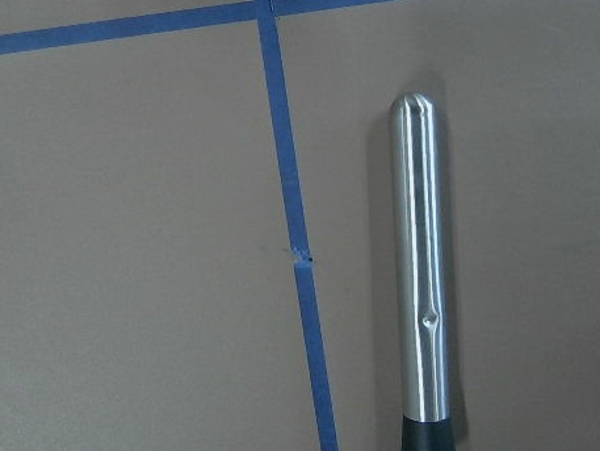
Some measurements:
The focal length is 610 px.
**Depth reading at pixel column 58, row 356 in centimeters? Number only.**
33.6

**Determine the distance from pixel column 103, row 8 to pixel column 238, row 345. [centimeters] Number only.**
19.4

**Is the separation between pixel column 565, row 121 and the camera under 10 centimetres? (Y/N)**
N.

**depth from camera for pixel column 390, row 329
[centimeters] Number only.**
34.7

**What distance is there between pixel column 134, row 232 and pixel column 561, row 8 in centimeters? Number only.**
26.2

